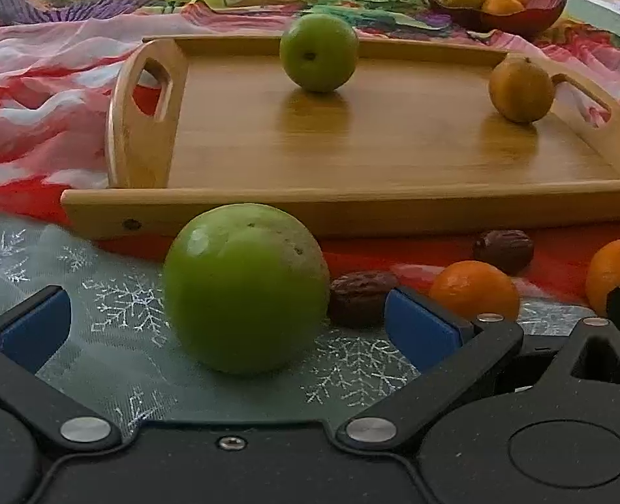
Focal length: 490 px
[request] Measure pixel <185, 111> to the brownish-orange fruit at <521, 89>, straight line. Give it in cm. Spell it out.
[reply] twenty-four centimetres
[request] Measure the red bowl at <541, 4> to pixel <365, 283>, straight line. Give it in cm. Spell it out.
[reply] sixty-two centimetres
[request] Measure the wooden tray at <397, 158> to the big green apple at <246, 288>, straight line. Give it in cm. Spell it out.
[reply] seventeen centimetres
[request] Measure pixel <252, 239> to pixel <575, 23>, straight line. Give it in cm. Spell it out.
[reply] seventy centimetres
[request] Measure pixel <386, 360> to pixel <353, 125>, straight line. Give it in cm. Spell it out.
[reply] eighteen centimetres
